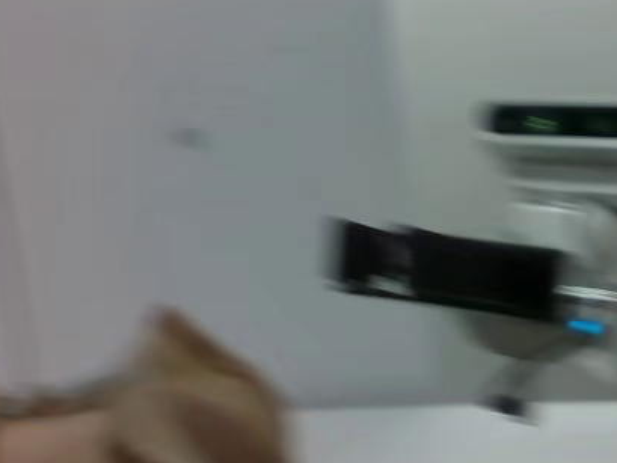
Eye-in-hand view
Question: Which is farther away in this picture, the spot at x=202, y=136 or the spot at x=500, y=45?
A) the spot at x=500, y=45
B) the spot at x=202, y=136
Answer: A)

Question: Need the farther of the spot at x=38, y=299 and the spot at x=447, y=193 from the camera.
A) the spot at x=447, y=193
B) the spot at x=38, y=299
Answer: A)

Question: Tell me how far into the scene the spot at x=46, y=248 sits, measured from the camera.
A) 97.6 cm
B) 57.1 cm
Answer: A)

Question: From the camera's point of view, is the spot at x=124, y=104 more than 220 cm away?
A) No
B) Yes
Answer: A)

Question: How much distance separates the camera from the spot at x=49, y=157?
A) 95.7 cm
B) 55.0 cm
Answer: A)

